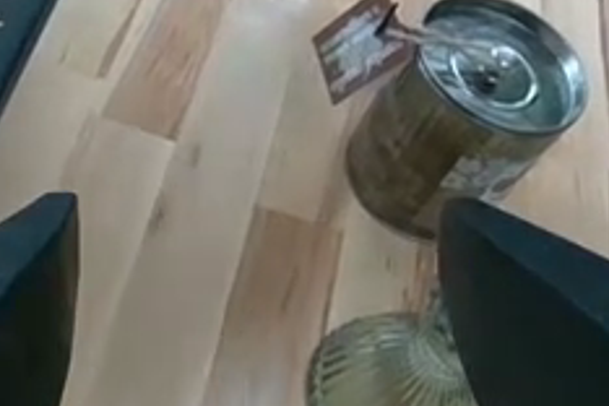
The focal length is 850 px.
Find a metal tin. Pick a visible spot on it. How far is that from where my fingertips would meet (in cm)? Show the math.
Where the fingertips would meet: at (266, 252), depth ≈ 11.0 cm
Metal tin: at (480, 105), depth ≈ 33.9 cm
Ahead = object depth - fingertip depth = 33.9 - 11.0 = 22.9 cm
Right of the fingertips ≈ 10.7 cm
Down from the fingertips ≈ -1.9 cm
Distance = √(ahead² + right² + down²) = √(22.9² + 10.7² + (-1.9)²) = 25.3 cm
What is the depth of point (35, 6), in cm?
26.4
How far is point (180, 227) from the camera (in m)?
0.383
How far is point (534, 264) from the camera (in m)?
0.084
